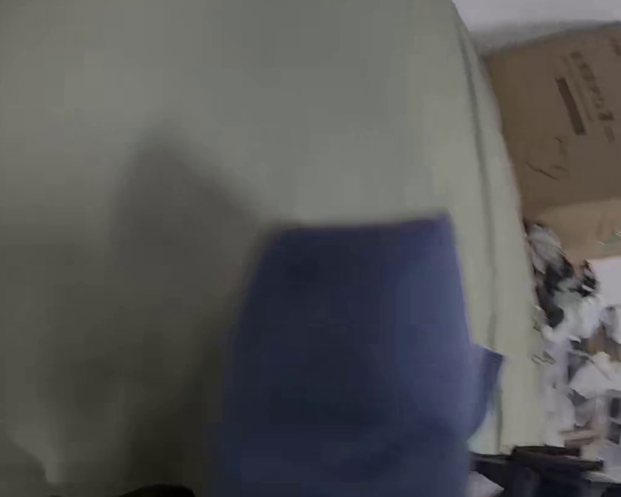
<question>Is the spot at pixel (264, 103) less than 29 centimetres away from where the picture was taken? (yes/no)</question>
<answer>yes</answer>
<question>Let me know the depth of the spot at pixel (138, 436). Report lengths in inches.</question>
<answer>roughly 2.8 inches</answer>
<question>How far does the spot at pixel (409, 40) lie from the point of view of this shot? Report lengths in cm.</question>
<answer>roughly 30.8 centimetres</answer>
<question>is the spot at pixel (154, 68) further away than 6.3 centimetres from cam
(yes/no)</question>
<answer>yes</answer>
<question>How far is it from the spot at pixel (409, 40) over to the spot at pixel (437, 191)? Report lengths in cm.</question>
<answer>roughly 17.4 centimetres</answer>
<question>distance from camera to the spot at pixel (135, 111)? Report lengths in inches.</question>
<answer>roughly 3.6 inches</answer>
